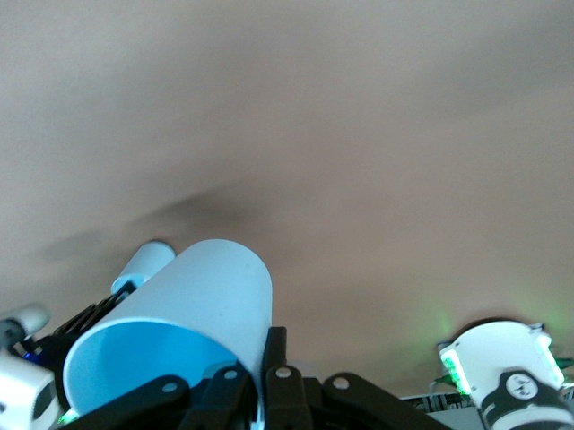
Is the spot at <115, 155> or is the spot at <395, 371> the farther one from the camera?
The spot at <395, 371>
I'm trying to tell which is farther from the camera, the spot at <534, 305> or the spot at <127, 331>.
The spot at <534, 305>
Can you tell me which is farther away, the spot at <435, 307> or the spot at <280, 13>?
The spot at <435, 307>
Give me the range from the camera to the spot at <508, 24>.
~34.7 centimetres
